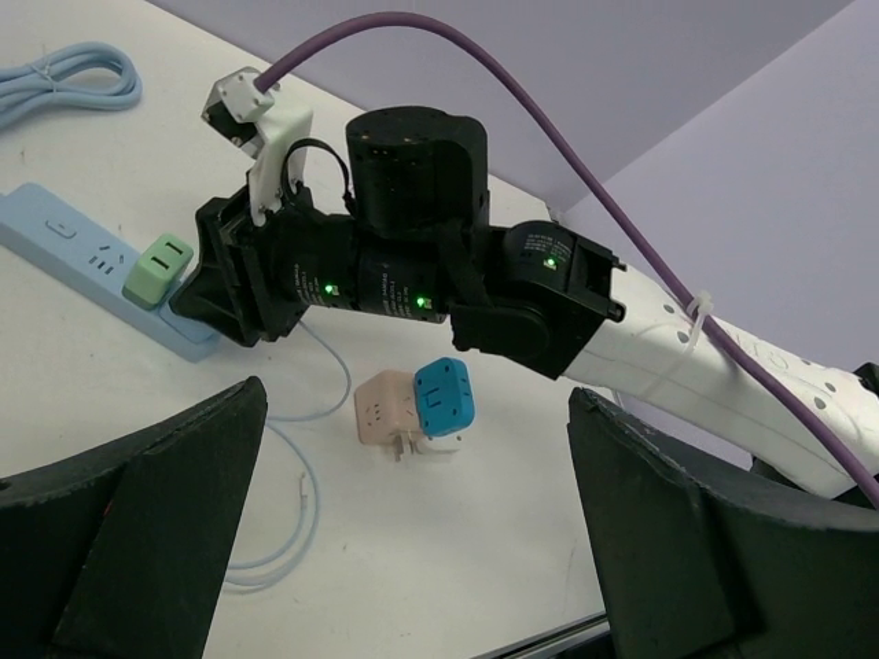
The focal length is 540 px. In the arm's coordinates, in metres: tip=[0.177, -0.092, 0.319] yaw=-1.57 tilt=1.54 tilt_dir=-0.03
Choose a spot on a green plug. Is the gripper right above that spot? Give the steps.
Green plug: pixel (166, 257)
Where the gripper would land: (106, 581)
Error right in the image ≈ -0.050 m (measured in the arm's xy plane; from this camera angle, the point appears right of the landing spot)
Error up in the image ≈ 0.197 m
Image right, in the arm's axes = (cos(yaw), sin(yaw)) = (cos(-1.57), sin(-1.57)) = (0.001, -1.000)
Image up, in the arm's axes = (-sin(yaw), cos(yaw)) = (1.000, 0.001)
Move = error right * image right + error up * image up = -0.050 * (0.001, -1.000) + 0.197 * (1.000, 0.001) = (0.197, 0.050) m
New position = tip + move = (0.177, -0.092) + (0.197, 0.050) = (0.374, -0.042) m
Distance to move = sqrt(0.197^2 + 0.050^2) = 0.203 m
Lined up (within 0.02 m)? 0.203 >= 0.02, so no
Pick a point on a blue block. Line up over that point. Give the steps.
Blue block: pixel (444, 394)
Where the gripper would land: (106, 581)
Error right in the image ≈ 0.193 m
Error up in the image ≈ 0.170 m
Image right, in the arm's axes = (cos(yaw), sin(yaw)) = (cos(-1.57), sin(-1.57)) = (0.001, -1.000)
Image up, in the arm's axes = (-sin(yaw), cos(yaw)) = (1.000, 0.001)
Move = error right * image right + error up * image up = 0.193 * (0.001, -1.000) + 0.170 * (1.000, 0.001) = (0.170, -0.193) m
New position = tip + move = (0.177, -0.092) + (0.170, -0.193) = (0.347, -0.285) m
Distance to move = sqrt(0.170^2 + (-0.193)^2) = 0.257 m
Already lined up (within 0.02 m)? 0.257 >= 0.02, so no
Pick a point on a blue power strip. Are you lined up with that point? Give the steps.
Blue power strip: pixel (47, 232)
Where the gripper would land: (106, 581)
Error right in the image ≈ -0.123 m
Error up in the image ≈ 0.207 m
Image right, in the arm's axes = (cos(yaw), sin(yaw)) = (cos(-1.57), sin(-1.57)) = (0.001, -1.000)
Image up, in the arm's axes = (-sin(yaw), cos(yaw)) = (1.000, 0.001)
Move = error right * image right + error up * image up = -0.123 * (0.001, -1.000) + 0.207 * (1.000, 0.001) = (0.207, 0.123) m
New position = tip + move = (0.177, -0.092) + (0.207, 0.123) = (0.384, 0.031) m
Distance to move = sqrt(0.207^2 + 0.123^2) = 0.241 m
Lined up (within 0.02 m)? 0.241 >= 0.02, so no
